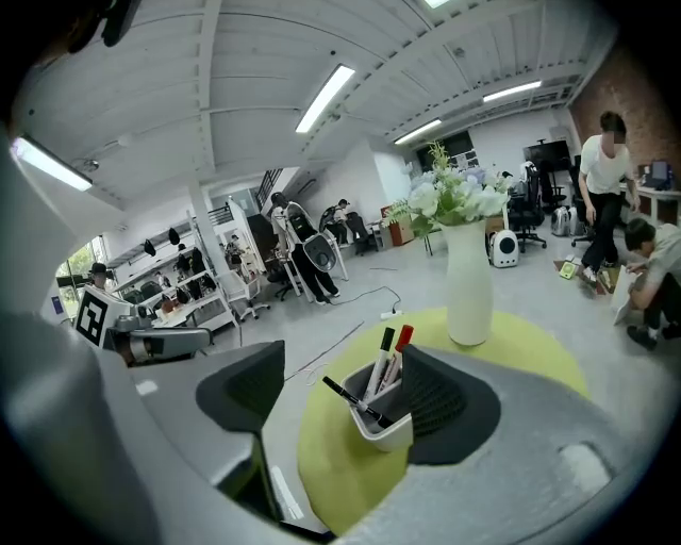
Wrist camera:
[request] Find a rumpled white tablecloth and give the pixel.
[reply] Rumpled white tablecloth not found.
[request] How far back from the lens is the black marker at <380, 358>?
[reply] 0.8 feet.
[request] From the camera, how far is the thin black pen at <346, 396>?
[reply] 0.6 feet.
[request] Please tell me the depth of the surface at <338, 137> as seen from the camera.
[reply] 9.8 feet.
